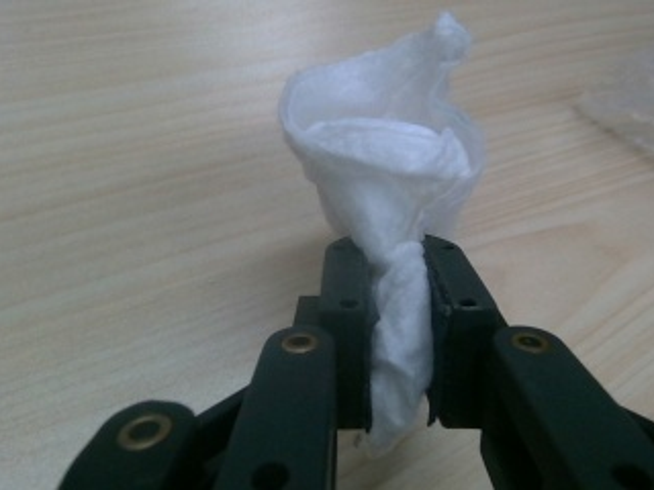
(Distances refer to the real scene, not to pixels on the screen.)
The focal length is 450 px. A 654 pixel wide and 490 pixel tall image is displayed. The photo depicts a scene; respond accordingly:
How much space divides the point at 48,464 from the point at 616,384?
16.5 centimetres

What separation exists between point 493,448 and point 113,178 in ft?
0.462

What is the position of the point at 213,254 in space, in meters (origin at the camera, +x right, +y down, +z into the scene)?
(-0.036, 0.003, 0.145)

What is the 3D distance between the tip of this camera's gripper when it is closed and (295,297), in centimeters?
3.8

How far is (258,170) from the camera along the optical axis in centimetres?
16.4

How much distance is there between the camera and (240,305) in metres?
0.137

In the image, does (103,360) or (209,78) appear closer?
(103,360)

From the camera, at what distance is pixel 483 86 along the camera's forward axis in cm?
20.7

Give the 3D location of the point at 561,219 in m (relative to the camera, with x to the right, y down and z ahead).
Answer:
(0.093, -0.010, 0.172)

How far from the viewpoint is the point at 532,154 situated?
188 mm

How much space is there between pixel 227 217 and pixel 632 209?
0.540ft

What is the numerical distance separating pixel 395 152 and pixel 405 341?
0.038 metres

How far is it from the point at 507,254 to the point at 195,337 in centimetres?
11.1

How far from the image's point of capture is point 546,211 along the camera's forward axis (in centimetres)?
17.3

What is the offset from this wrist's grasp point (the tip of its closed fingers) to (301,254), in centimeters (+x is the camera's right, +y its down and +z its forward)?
(-2.3, -0.4, 3.6)

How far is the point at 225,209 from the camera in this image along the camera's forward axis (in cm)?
15.4

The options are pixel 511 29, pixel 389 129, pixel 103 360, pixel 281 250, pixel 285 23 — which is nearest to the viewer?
pixel 389 129

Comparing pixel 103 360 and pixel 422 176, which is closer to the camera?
pixel 422 176

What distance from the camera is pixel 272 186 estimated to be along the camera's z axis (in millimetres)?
161

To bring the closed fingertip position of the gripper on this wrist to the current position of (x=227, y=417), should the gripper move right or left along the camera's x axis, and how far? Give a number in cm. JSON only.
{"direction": "left", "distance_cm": 3.0}

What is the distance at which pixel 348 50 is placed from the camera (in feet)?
0.678

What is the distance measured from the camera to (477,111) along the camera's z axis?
197 millimetres

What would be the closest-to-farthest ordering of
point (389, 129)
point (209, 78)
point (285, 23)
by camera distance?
point (389, 129)
point (209, 78)
point (285, 23)

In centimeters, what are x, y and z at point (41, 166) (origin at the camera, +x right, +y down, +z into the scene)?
(-9.5, -2.6, 15.2)

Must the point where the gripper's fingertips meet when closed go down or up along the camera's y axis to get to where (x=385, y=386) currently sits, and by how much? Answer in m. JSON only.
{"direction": "down", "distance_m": 0.019}

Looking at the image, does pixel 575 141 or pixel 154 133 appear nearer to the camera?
pixel 154 133
